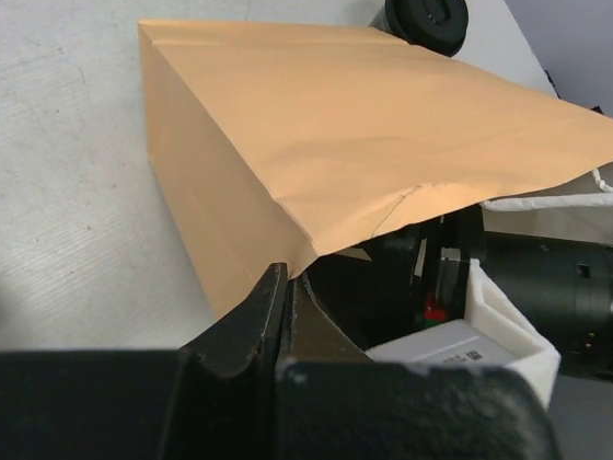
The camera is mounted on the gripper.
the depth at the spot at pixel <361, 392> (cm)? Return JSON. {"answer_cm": 3}
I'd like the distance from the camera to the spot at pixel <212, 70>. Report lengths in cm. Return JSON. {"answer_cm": 23}
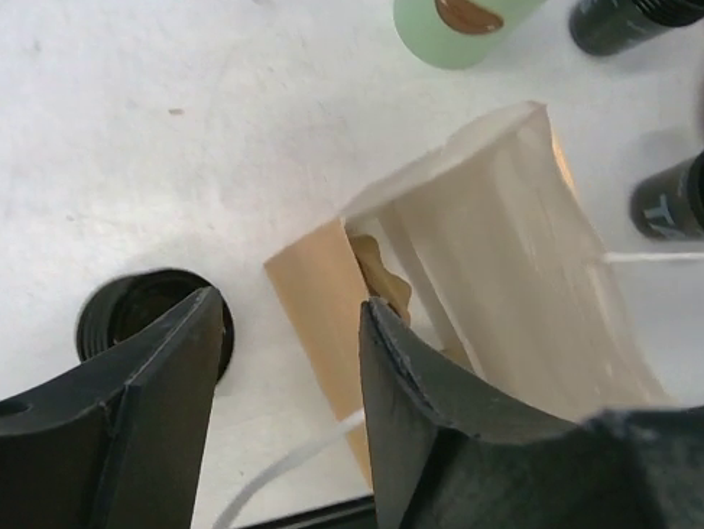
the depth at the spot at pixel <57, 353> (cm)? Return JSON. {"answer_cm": 43}
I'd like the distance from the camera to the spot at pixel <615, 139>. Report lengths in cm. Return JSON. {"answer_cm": 57}
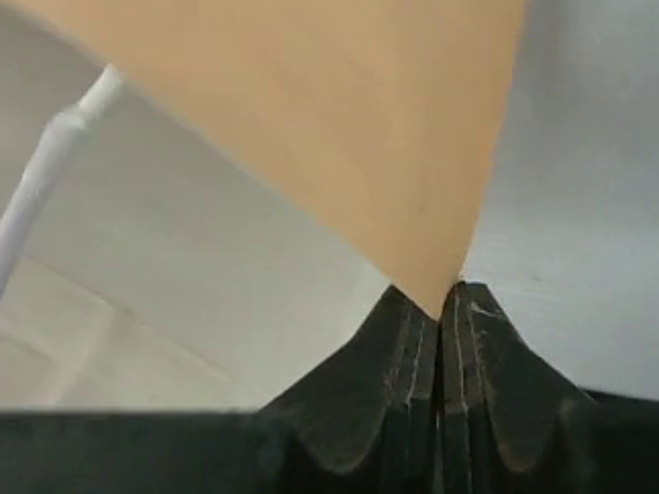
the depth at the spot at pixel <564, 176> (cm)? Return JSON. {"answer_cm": 43}
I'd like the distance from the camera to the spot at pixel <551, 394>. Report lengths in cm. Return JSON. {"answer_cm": 9}
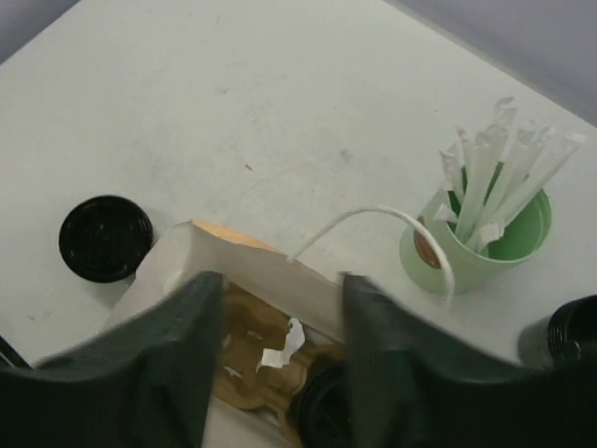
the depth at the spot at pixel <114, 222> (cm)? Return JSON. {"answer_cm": 48}
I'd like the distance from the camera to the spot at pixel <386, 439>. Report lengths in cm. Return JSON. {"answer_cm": 9}
